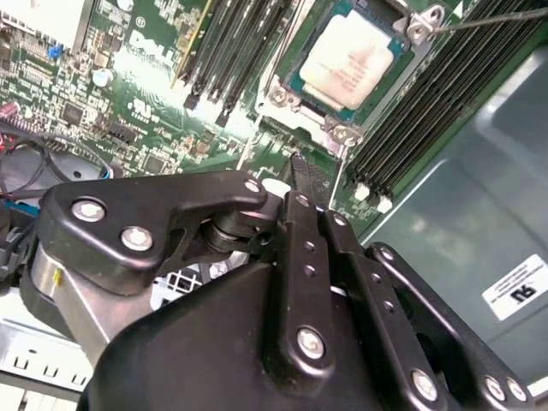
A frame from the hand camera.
What's the straight distance from the cpu at (347, 62) over to the thin metal socket lever at (494, 20)? Give it in mm.
Answer:
around 71 mm
The cpu width? Give it in mm.
Answer:
around 44 mm
Say which is nearer to the lens: the cpu or the thin metal socket lever.
Answer:
the thin metal socket lever
